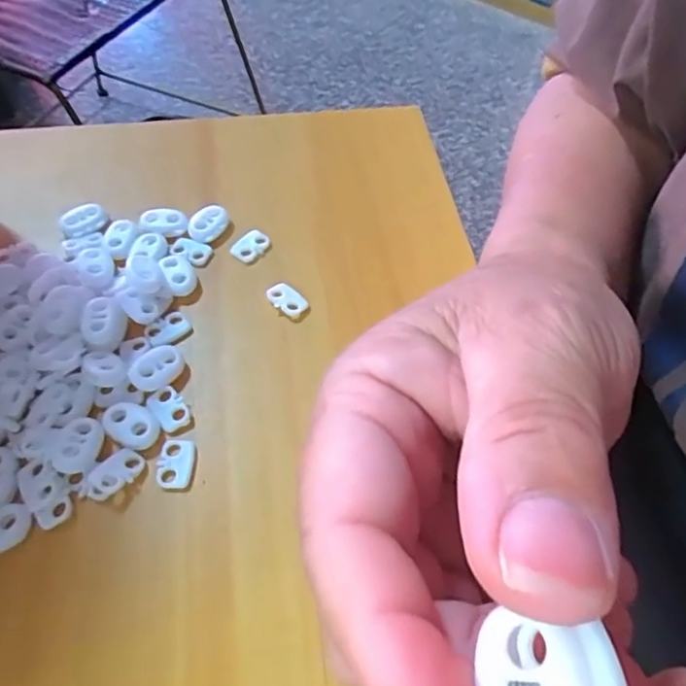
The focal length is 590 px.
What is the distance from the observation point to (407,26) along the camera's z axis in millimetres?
1476

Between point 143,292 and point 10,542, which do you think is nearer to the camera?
point 10,542

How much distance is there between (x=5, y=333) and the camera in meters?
0.236

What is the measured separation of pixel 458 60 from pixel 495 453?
1455mm

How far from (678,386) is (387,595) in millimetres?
137

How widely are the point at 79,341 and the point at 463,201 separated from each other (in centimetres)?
96.4

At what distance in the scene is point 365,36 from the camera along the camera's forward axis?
144.1cm

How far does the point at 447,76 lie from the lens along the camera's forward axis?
1.347 m

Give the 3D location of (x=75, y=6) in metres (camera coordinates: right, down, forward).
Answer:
(-0.401, -0.504, 0.889)

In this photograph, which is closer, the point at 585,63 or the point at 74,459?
the point at 74,459

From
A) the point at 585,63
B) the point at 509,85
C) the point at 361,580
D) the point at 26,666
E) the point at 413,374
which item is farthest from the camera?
the point at 509,85

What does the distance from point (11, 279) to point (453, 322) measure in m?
0.212

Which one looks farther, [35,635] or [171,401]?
[171,401]

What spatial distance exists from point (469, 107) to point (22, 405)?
123.6 cm

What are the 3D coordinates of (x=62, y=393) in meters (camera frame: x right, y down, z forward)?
(-0.105, 0.019, 0.223)

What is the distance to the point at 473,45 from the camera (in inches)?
54.85

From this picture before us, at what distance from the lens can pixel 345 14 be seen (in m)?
1.485

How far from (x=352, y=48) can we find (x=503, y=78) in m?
0.363

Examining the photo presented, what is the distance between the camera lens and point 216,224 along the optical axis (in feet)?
0.918

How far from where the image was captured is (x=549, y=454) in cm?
8.8

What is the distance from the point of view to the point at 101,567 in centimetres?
19.9

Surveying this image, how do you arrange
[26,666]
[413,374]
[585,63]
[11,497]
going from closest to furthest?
[413,374] → [26,666] → [11,497] → [585,63]

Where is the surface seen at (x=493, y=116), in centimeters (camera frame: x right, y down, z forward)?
(31.5, -47.7, 124.8)
